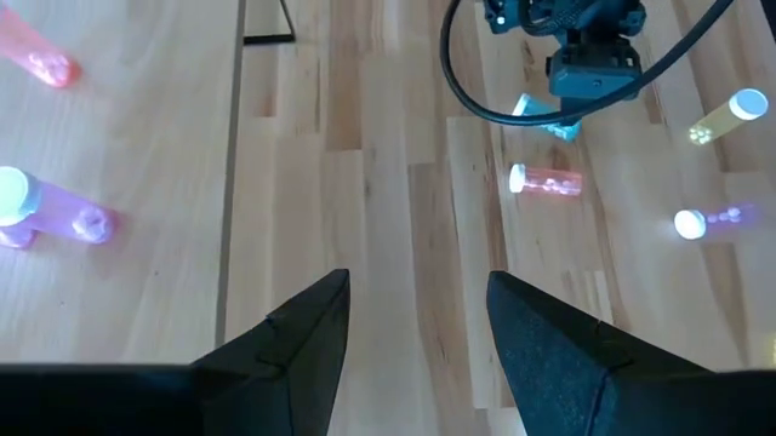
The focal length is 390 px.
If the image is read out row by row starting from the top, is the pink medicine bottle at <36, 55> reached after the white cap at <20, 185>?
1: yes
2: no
2
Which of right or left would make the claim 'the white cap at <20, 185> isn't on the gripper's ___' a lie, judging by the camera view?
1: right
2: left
2
